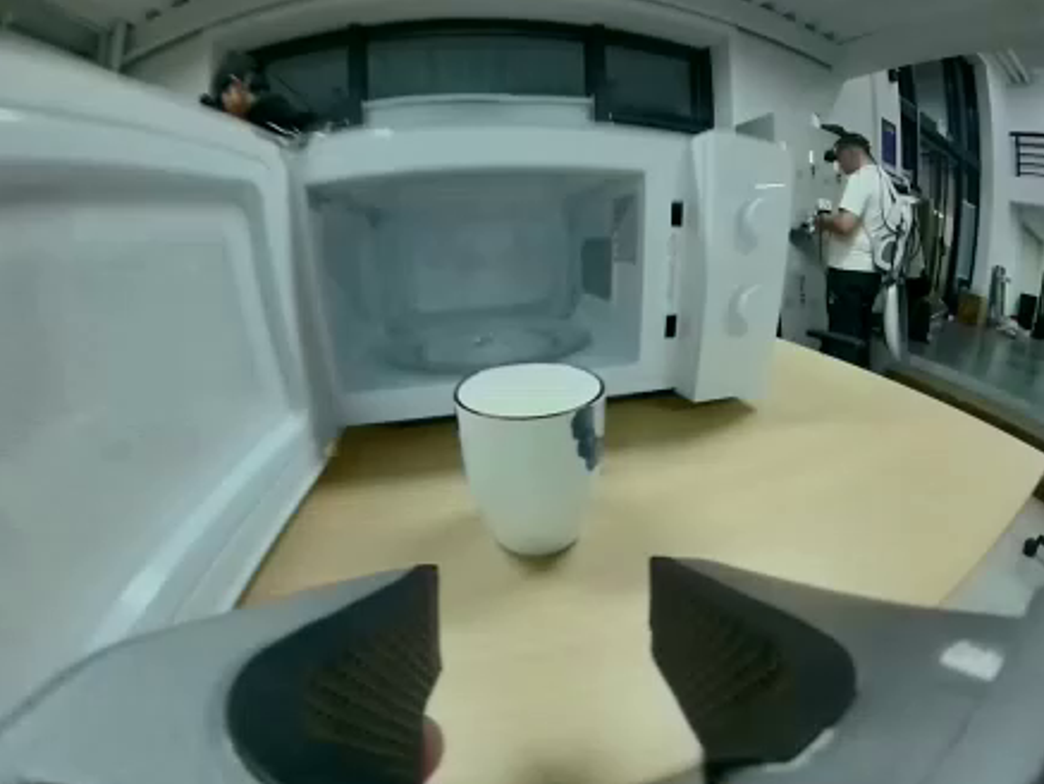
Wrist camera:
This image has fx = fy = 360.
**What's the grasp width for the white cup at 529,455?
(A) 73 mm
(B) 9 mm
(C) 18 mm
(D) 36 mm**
A

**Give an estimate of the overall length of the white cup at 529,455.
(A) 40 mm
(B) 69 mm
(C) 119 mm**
C

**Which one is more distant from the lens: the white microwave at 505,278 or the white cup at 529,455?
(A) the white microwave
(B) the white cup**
A

